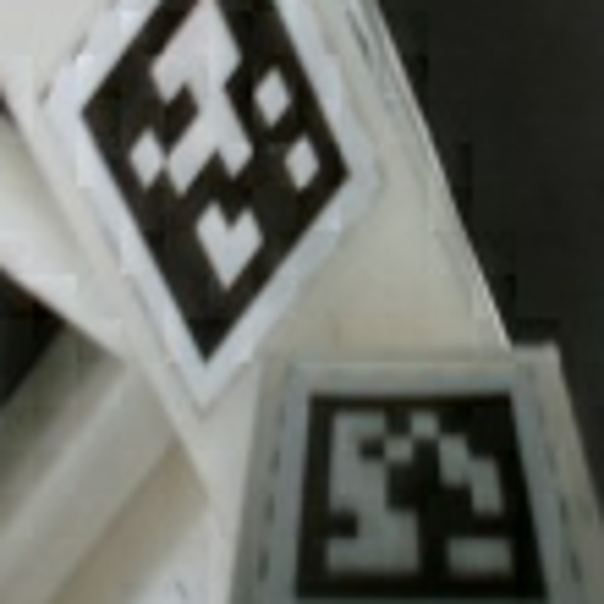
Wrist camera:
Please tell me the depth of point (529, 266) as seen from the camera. ~199 mm
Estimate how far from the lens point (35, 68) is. ~108 mm
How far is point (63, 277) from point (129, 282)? ~13 mm
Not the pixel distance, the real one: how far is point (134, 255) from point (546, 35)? ~111 mm
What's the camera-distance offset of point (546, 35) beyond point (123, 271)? ~76 mm
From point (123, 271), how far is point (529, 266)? ~116 mm
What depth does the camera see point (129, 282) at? ~111 mm
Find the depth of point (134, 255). ~111 mm
